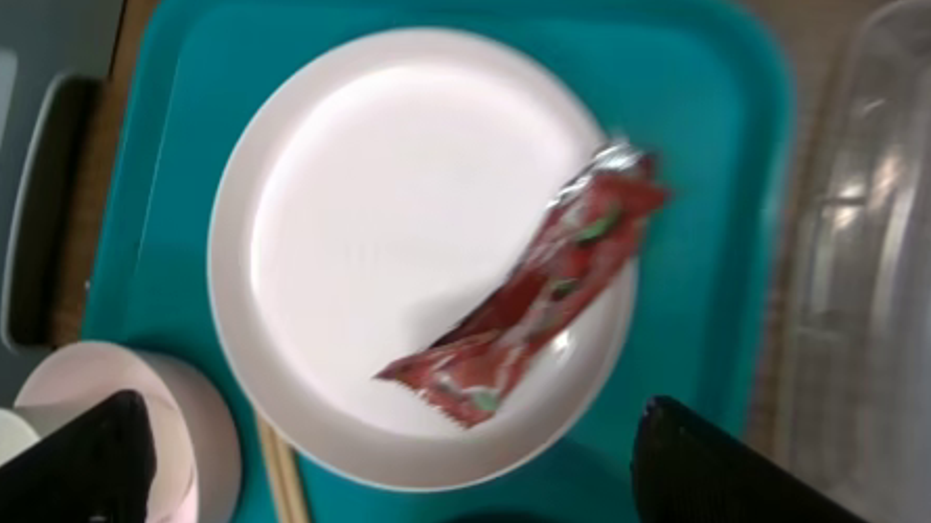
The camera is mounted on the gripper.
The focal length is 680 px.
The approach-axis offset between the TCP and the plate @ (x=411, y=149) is 0.204 m.
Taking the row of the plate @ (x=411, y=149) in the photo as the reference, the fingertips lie below it.
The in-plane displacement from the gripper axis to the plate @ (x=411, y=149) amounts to 0.008 m to the right and 0.039 m down.
